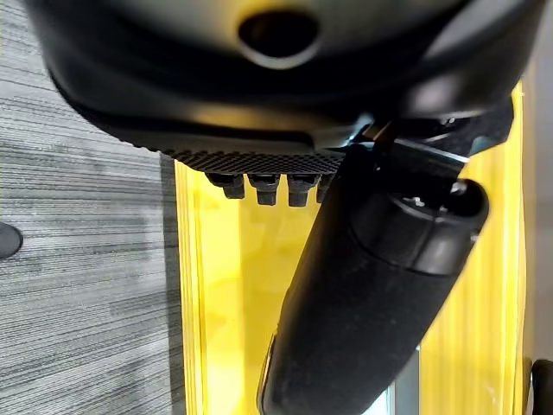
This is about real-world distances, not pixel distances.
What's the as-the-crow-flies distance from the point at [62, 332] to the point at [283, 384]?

0.563 metres

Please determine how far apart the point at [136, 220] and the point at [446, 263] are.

0.597 metres

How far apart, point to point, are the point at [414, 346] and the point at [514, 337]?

0.141 metres

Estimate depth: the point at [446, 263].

0.064 metres

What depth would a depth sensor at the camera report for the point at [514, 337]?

0.163 metres

